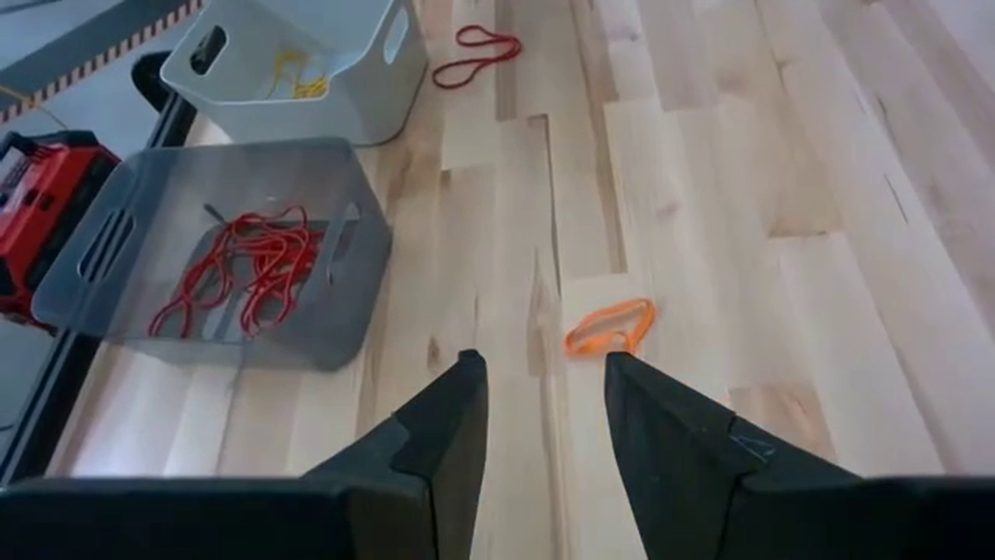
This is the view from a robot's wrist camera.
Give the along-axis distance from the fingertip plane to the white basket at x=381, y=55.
approximately 322 mm
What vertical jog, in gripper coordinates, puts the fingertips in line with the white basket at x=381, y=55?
up: 89 mm
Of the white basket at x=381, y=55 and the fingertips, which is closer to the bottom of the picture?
the fingertips
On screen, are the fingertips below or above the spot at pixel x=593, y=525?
above
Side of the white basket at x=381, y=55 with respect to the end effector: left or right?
left
